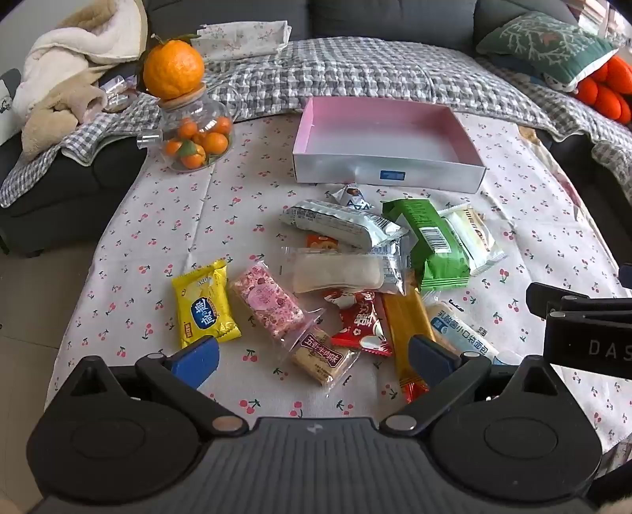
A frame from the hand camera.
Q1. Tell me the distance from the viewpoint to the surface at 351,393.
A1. 22 cm

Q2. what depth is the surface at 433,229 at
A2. 26 cm

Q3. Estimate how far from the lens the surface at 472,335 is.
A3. 21 cm

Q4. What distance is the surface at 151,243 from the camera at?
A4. 35 cm

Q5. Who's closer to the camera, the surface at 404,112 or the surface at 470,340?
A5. the surface at 470,340

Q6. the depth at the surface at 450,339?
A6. 22 cm

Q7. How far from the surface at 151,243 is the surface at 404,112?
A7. 46 cm

